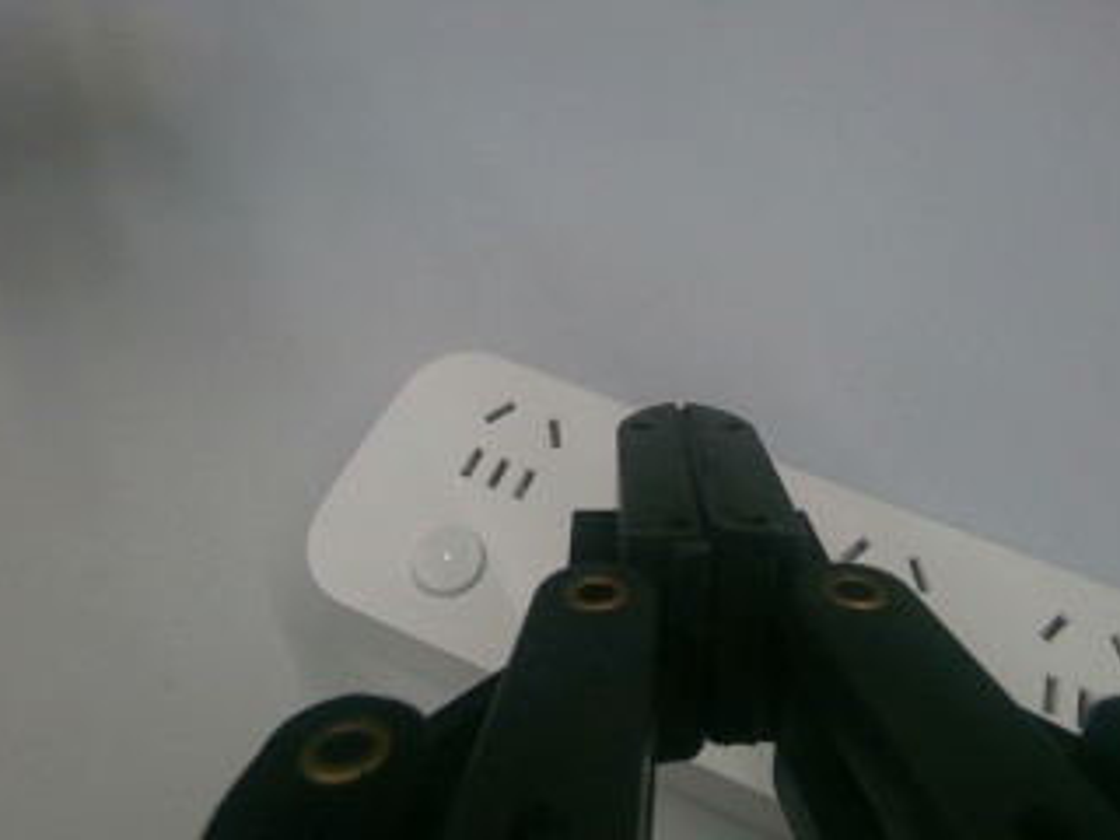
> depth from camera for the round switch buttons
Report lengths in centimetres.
15.7 centimetres
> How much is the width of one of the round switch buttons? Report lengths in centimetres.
1.5 centimetres
